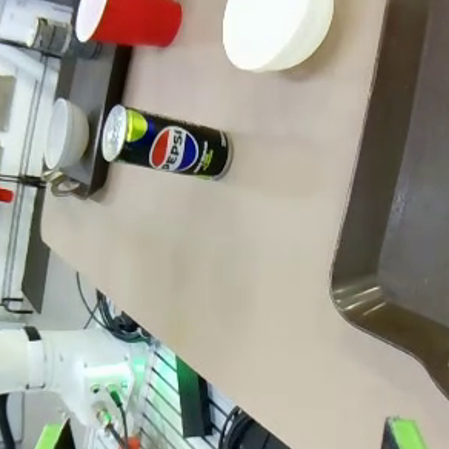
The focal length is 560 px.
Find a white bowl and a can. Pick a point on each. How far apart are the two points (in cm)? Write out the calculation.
White bowl: at (280, 3), depth ≈ 39.7 cm
Can: at (143, 139), depth ≈ 48.0 cm
Difference in the image plane ≈ 14.6 cm
Depth difference = 48.0 - 39.7 = 8.3 cm
Straight-line distance = √(difference in the image plane² + depth difference²) = √(14.6² + 8.3²) = 16.8 cm
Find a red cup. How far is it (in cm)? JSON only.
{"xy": [119, 11], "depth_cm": 58.7}
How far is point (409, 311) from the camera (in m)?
0.35
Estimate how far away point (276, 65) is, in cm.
41.3
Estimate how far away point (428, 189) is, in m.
0.34
